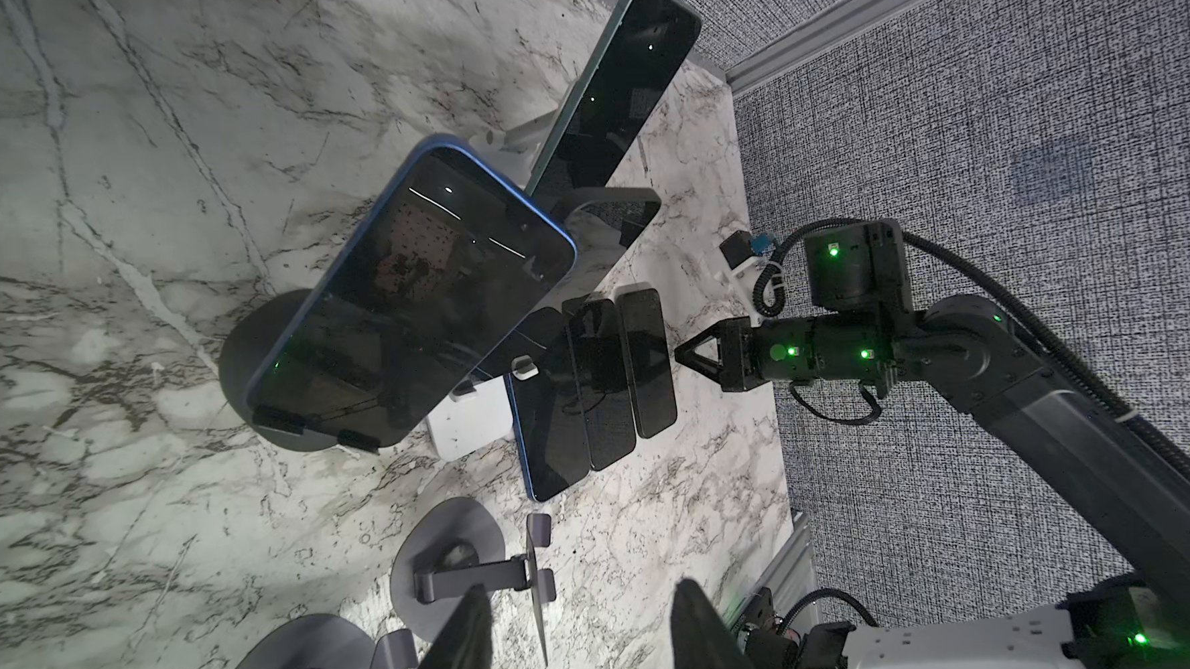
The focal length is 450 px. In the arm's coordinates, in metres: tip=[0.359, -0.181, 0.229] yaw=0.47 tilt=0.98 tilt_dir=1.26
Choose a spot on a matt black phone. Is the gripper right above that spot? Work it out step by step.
Matt black phone: at (594, 325)
Going straight down, the gripper lands at: (281, 503)
Offset right in the picture: about 0.242 m
Offset up in the picture: about 0.129 m
Picture right, in the arm's axes = (cos(yaw), sin(yaw)) = (cos(0.47), sin(0.47)) = (0.892, 0.453)
Picture up, in the arm's axes = (-sin(yaw), cos(yaw)) = (-0.453, 0.892)
Move = offset right * picture right + offset up * picture up = 0.242 * (0.892, 0.453) + 0.129 * (-0.453, 0.892) = (0.157, 0.225) m
New position = tip + move = (0.359, -0.181) + (0.157, 0.225) = (0.516, 0.044) m
Distance to move = sqrt(0.157^2 + 0.225^2) = 0.274 m
Lined up (within 0.02 m)? 0.274 >= 0.02, so no
